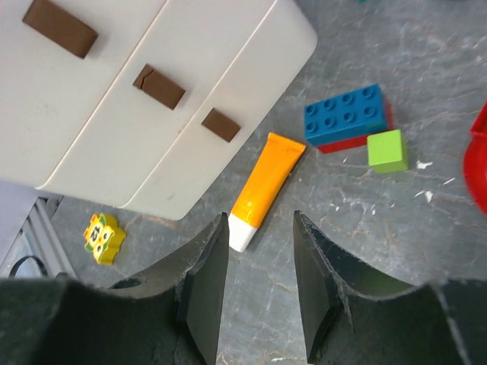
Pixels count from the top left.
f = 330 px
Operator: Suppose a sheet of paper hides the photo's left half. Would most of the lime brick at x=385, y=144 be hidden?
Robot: no
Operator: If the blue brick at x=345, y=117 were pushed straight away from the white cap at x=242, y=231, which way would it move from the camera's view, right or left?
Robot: right
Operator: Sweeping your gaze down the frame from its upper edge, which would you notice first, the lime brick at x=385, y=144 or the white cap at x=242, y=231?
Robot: the lime brick
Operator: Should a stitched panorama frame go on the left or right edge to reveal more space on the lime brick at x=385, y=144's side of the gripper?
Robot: right
